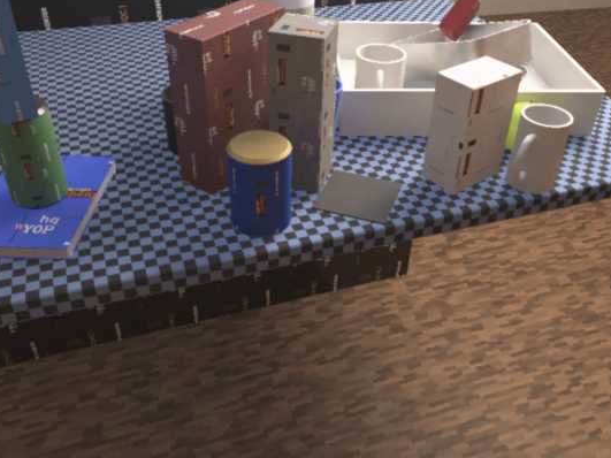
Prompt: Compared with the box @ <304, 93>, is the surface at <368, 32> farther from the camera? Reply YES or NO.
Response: YES

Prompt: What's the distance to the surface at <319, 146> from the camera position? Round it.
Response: about 0.78 metres

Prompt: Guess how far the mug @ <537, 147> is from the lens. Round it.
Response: about 0.79 metres

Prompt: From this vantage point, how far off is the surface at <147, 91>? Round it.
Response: about 1.06 metres

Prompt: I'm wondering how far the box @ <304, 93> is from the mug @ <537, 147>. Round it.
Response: about 0.31 metres

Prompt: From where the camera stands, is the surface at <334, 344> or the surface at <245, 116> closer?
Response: the surface at <245, 116>

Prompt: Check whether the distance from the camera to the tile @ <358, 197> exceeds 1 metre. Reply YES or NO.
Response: NO

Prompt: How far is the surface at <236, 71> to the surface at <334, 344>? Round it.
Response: about 1.21 metres

